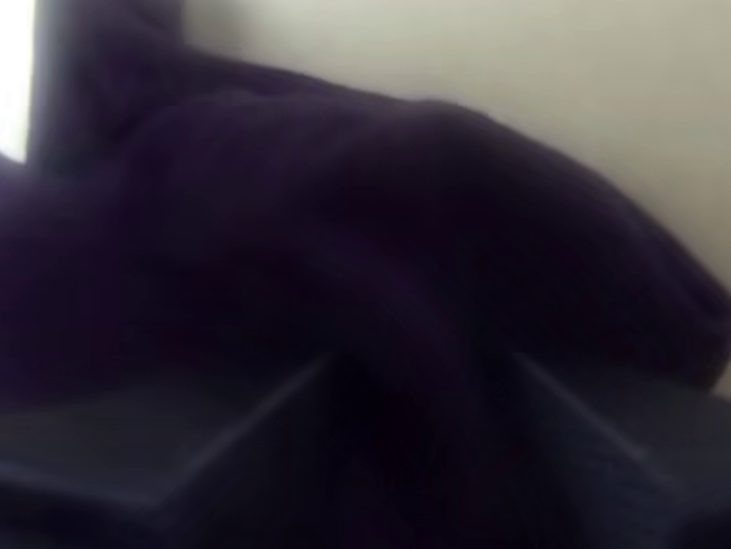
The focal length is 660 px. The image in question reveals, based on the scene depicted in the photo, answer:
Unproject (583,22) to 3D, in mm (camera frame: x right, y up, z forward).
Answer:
(51, 59, 141)

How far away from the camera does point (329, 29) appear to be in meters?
0.163

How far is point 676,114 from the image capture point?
0.422ft

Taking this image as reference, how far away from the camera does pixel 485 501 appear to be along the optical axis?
0.108m

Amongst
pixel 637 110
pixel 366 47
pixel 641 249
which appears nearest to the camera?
pixel 641 249

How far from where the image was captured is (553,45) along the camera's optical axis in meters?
0.142

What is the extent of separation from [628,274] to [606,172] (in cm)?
3.4

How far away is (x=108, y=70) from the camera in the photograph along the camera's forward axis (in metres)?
0.144

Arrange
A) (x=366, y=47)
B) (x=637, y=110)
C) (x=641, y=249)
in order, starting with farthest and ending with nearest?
(x=366, y=47), (x=637, y=110), (x=641, y=249)

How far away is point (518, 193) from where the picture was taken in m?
0.108

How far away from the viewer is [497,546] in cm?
10.8

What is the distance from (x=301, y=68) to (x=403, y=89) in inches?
1.15

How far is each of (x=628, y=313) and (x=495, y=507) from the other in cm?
4.0

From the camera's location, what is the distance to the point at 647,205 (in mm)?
126

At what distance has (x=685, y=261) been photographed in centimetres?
10.7

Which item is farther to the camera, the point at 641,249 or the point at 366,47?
the point at 366,47

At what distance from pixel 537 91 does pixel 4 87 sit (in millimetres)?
180

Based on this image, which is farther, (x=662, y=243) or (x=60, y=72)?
(x=60, y=72)

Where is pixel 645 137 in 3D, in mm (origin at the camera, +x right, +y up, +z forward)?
(60, 28, 130)

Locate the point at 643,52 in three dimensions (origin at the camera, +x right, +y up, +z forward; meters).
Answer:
(0.063, 0.049, 0.135)

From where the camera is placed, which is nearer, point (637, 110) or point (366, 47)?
point (637, 110)

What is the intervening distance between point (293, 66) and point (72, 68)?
0.057 metres
